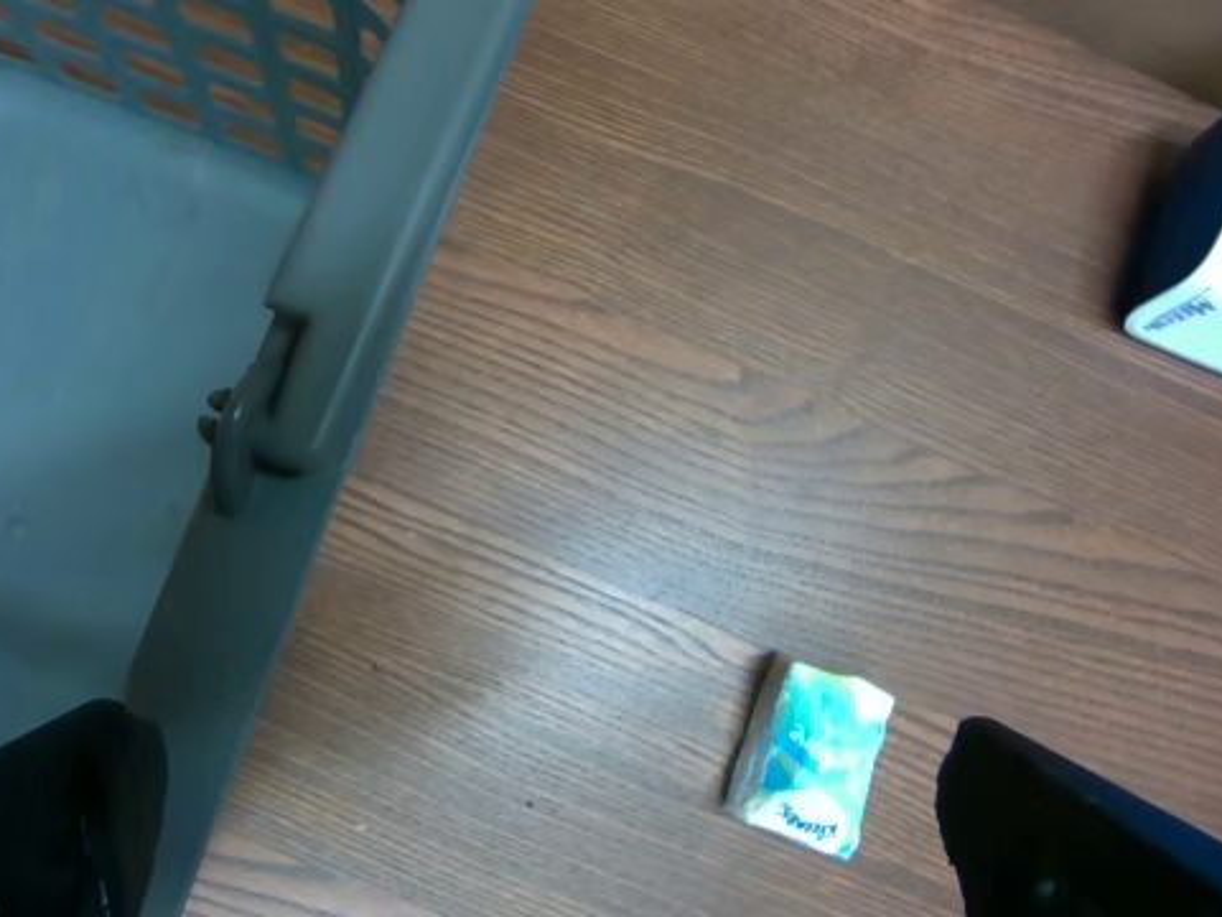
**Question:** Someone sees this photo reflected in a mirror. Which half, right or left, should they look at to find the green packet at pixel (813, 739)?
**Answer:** left

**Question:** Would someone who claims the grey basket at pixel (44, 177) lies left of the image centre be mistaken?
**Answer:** no

